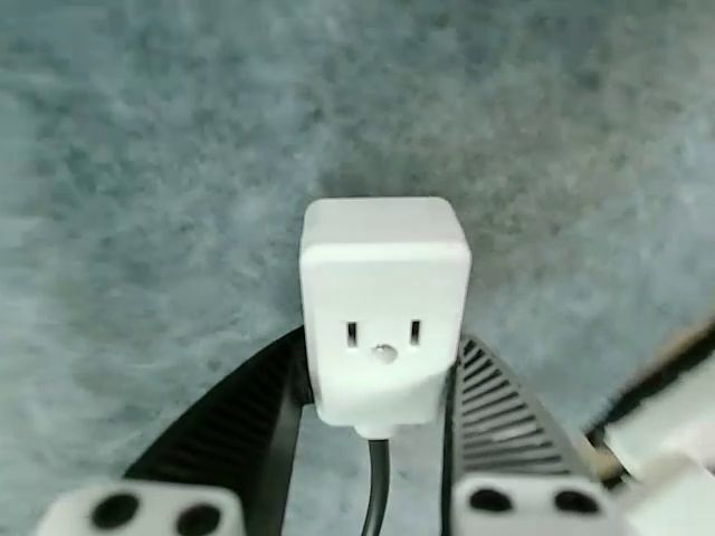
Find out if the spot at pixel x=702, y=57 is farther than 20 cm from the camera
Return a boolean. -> False
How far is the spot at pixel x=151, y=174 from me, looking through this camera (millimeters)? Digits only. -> 94
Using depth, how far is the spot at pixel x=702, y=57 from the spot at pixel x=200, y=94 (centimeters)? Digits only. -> 10.4
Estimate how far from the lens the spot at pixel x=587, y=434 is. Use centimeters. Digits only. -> 18.5
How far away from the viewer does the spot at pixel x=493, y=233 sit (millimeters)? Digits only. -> 122
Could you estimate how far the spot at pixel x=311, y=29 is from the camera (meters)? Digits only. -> 0.086
